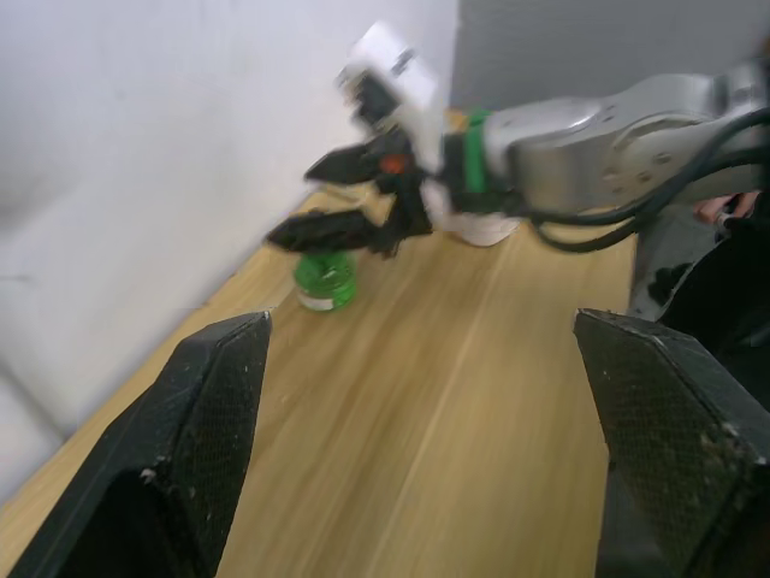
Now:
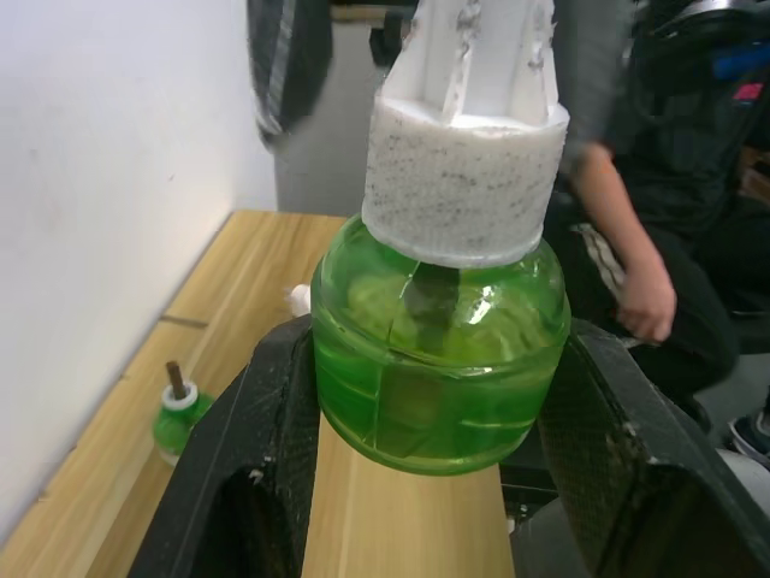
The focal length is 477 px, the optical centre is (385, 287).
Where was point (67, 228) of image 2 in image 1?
[254, 84]
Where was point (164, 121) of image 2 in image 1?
out of view
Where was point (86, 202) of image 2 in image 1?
[270, 64]
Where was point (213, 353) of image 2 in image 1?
hidden
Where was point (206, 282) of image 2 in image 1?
hidden
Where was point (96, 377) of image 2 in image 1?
[262, 225]
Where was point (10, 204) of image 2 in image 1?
[213, 51]
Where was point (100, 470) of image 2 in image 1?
[256, 297]
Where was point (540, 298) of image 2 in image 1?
moved
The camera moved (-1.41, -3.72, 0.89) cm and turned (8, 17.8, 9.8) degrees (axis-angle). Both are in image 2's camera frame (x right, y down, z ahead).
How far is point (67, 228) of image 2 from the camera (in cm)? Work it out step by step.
Same point in image 1: (254, 84)
Lens distortion: small
Without the rotation = (254, 84) rotated by (-8, -17.8, -9.8) degrees = (53, 175)
Parallax in y = 175 − 228 = -53 px
Pixels from centre = 175 − 287 = -112 px
Depth = (focal length × move down − pixels from centre × move ahead) ÷ parallax = (477 × (-3.72) − (-112) × 0.89) ÷ (-53) = (-1774.44 − (-99.68)) ÷ (-53) = -1674.76 ÷ (-53) = 31.6 cm
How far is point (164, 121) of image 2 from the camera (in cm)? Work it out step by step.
Same point in image 1: out of view, so can't triangulate
Estimated depth ≈ 40.8 cm
